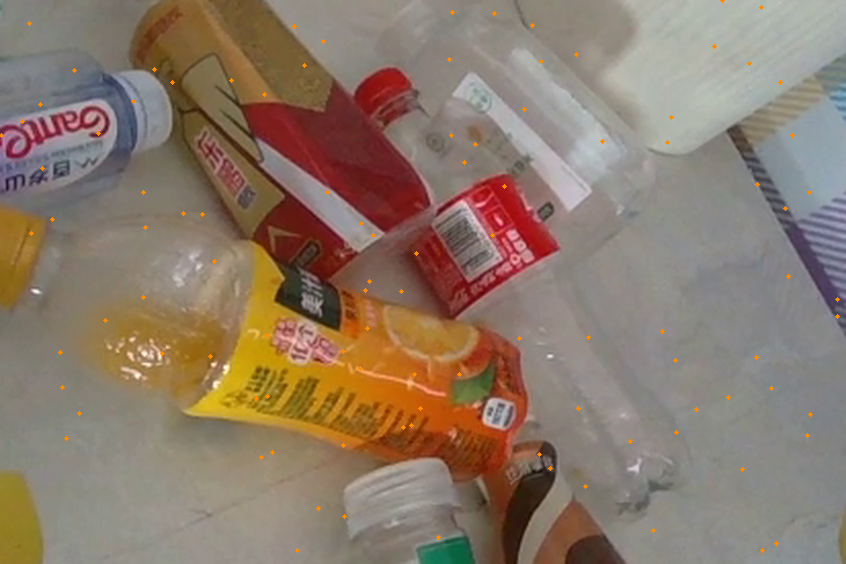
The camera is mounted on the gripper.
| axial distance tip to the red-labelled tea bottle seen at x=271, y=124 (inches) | 9.2 |
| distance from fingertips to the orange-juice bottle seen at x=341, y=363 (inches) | 7.4 |
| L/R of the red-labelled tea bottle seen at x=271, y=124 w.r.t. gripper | left |
